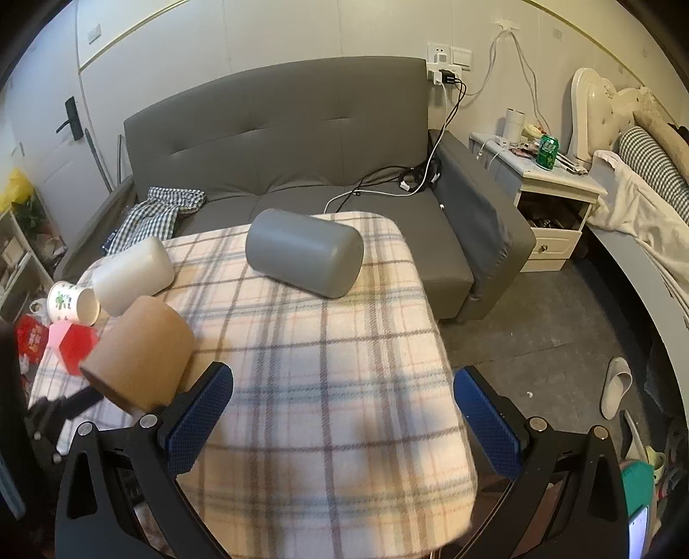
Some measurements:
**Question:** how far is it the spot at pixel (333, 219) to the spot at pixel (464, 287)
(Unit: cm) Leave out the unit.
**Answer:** 38.5

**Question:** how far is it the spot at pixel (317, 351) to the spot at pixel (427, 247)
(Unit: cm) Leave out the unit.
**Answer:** 48.8

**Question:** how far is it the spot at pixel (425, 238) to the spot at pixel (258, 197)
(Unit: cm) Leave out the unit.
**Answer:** 56.3

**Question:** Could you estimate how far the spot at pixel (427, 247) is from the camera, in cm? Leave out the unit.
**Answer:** 62.7

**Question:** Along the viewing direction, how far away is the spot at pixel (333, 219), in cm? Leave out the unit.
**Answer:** 35.8

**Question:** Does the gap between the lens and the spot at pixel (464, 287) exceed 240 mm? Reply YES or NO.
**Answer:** YES.

